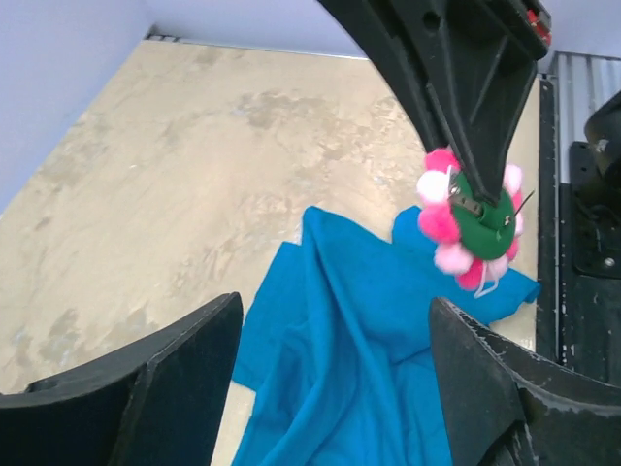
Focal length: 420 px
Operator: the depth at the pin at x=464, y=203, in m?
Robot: Its depth is about 0.177 m.
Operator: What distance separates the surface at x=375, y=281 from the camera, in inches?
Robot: Maybe 16.2 in.
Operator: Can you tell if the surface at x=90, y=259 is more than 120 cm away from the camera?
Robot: No
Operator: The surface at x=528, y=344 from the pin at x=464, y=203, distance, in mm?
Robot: About 316 mm, straight-line.
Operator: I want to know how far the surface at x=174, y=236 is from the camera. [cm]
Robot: Somewhere near 55.8 cm.
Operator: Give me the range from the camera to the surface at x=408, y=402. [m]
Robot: 0.401 m from the camera.
